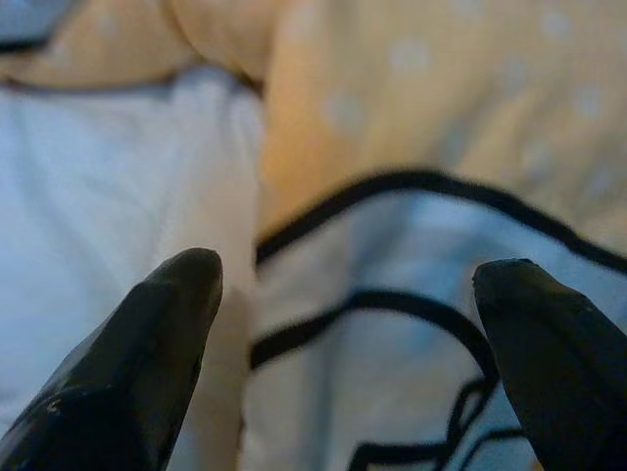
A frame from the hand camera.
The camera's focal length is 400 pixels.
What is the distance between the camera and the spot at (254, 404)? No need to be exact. 10 centimeters
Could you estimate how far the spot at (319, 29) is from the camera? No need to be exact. 10 centimeters
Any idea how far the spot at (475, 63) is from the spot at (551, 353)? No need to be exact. 7 centimeters
